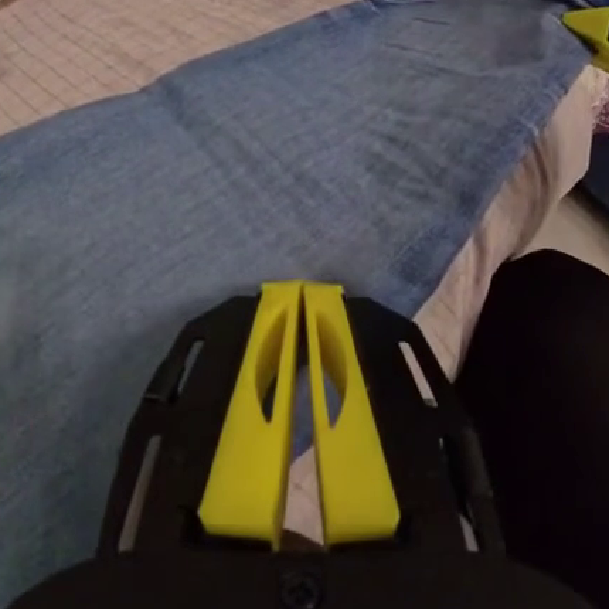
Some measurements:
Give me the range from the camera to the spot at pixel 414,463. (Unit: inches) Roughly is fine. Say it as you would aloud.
Three inches.
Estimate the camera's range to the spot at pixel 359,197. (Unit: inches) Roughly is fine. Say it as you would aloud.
Twelve inches.
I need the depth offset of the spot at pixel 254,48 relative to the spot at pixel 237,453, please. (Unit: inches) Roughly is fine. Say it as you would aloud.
Eleven inches.
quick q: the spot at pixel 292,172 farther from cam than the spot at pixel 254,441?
Yes.
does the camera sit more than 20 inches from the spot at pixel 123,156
No.
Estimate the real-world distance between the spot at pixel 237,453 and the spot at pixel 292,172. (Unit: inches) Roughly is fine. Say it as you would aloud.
Ten inches.
